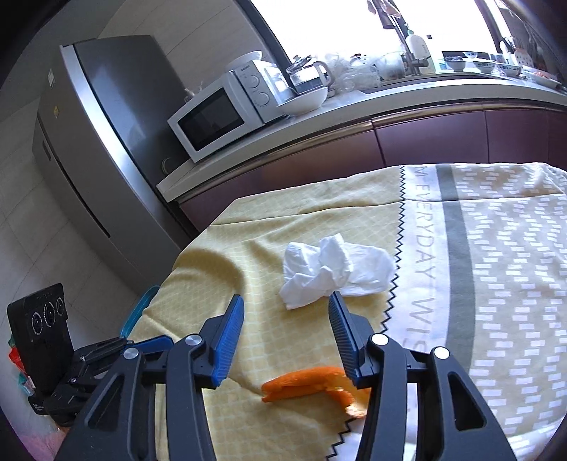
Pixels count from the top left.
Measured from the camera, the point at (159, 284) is 43.2 in away.
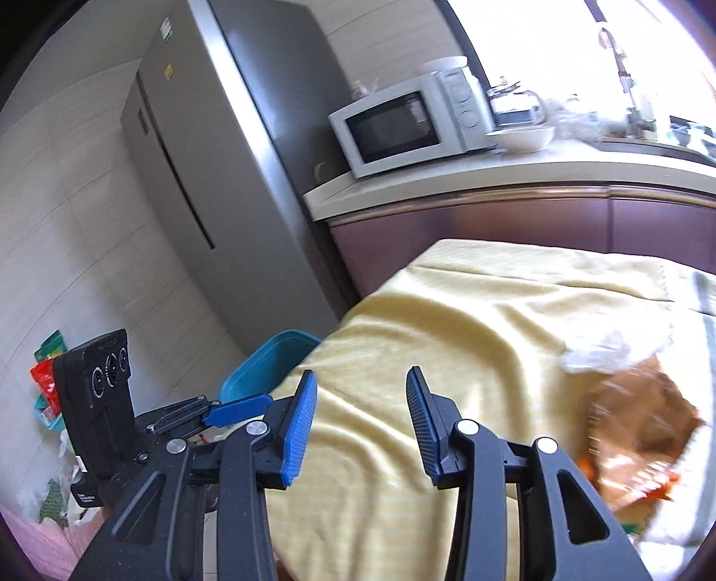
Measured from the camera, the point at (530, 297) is 10.2 in away.
